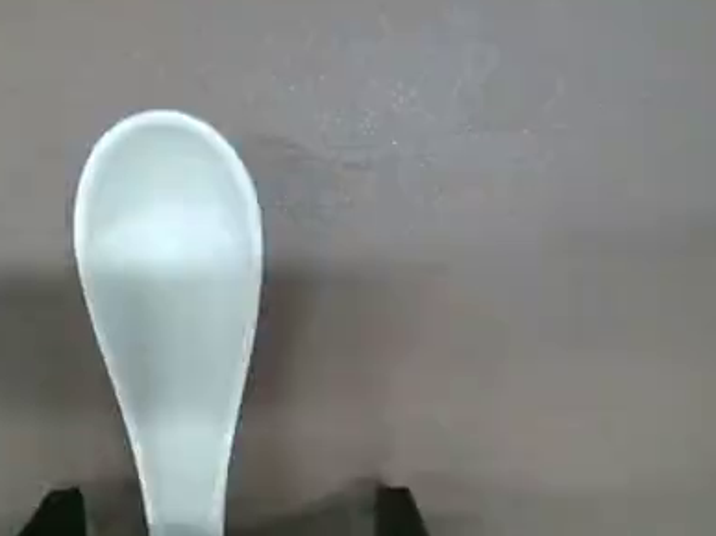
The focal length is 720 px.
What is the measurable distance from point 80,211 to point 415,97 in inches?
2.88

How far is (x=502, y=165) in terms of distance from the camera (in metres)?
0.15

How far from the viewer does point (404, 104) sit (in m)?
0.15

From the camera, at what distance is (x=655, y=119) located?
159 mm

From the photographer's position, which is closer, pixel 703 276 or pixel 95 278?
pixel 95 278

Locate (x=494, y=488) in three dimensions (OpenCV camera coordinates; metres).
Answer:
(0.029, 0.048, 0.159)

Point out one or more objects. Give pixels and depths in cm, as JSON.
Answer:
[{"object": "white spoon", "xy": [171, 278], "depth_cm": 14.0}]

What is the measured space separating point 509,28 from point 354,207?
0.05 m

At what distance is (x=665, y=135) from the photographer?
0.16m

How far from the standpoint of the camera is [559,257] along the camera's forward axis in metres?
0.16

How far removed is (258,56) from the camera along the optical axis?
14.7 centimetres

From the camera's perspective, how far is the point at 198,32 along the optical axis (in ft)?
0.48

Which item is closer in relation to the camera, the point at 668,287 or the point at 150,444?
the point at 150,444

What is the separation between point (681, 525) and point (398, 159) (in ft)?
0.33

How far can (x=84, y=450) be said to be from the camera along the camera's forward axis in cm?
14.7

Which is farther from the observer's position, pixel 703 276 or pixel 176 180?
pixel 703 276

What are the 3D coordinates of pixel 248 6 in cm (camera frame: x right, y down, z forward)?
(-2.3, -5.4, 14.7)

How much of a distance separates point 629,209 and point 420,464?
0.231 ft
